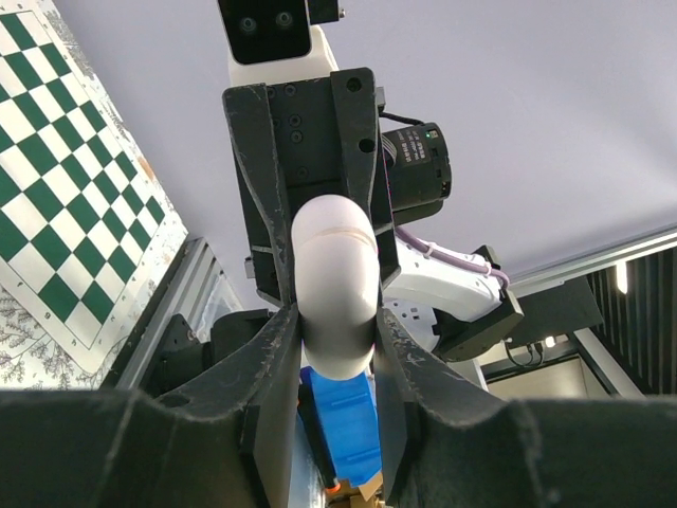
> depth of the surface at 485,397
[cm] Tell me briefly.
Depth: 7.6 cm.
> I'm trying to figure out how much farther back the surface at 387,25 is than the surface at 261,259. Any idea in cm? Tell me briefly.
Around 43.1 cm, I think.
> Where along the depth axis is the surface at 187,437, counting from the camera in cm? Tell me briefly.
That's 4.5 cm.
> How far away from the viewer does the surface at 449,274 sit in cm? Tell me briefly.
It's about 45.0 cm away.
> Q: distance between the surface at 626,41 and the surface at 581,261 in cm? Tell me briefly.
The distance is about 38.1 cm.
